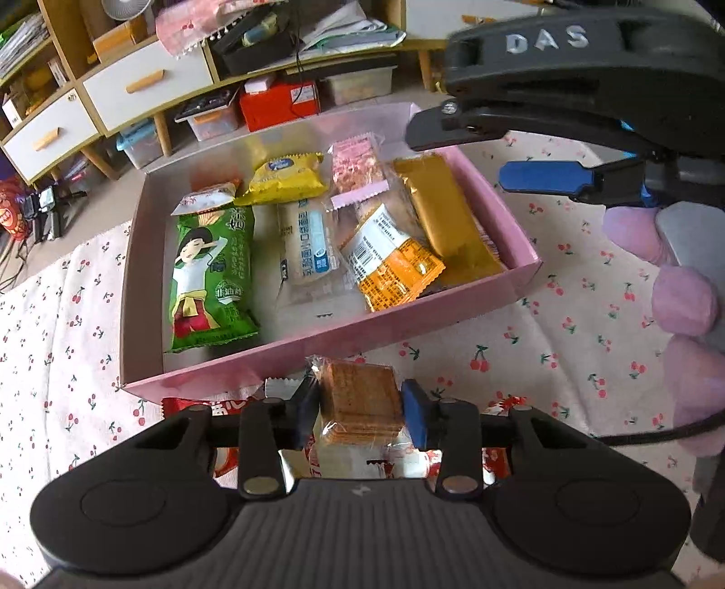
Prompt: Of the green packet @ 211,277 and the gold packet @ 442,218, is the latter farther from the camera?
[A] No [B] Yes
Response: B

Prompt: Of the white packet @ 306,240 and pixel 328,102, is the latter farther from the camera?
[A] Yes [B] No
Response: A

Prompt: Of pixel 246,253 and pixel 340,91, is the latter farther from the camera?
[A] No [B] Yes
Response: B

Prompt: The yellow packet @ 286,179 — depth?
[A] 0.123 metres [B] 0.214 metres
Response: B

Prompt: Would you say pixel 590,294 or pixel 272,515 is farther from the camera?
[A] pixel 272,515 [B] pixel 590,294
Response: B

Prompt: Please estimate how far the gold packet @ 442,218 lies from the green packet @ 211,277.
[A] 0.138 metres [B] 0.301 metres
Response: A

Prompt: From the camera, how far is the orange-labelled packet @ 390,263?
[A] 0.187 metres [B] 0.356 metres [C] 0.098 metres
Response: A

